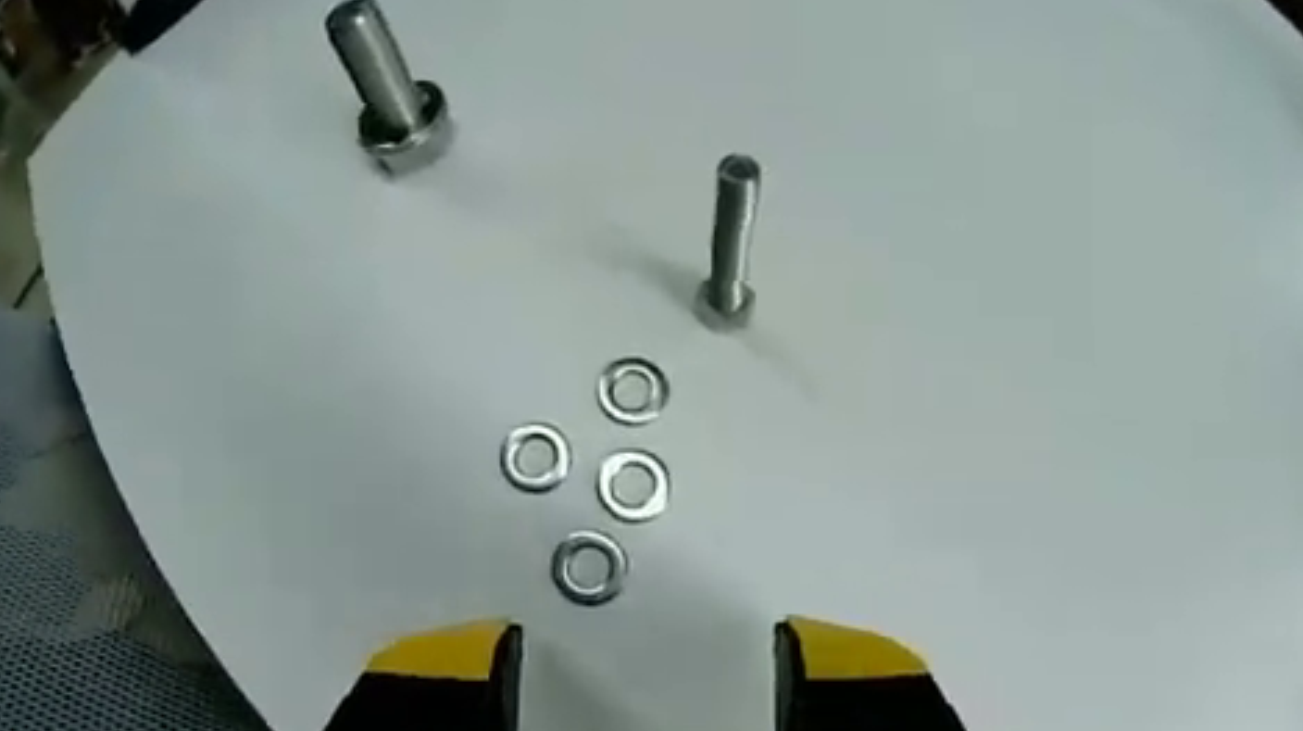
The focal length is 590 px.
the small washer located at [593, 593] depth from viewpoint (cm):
14.4
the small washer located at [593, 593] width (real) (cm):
2.0
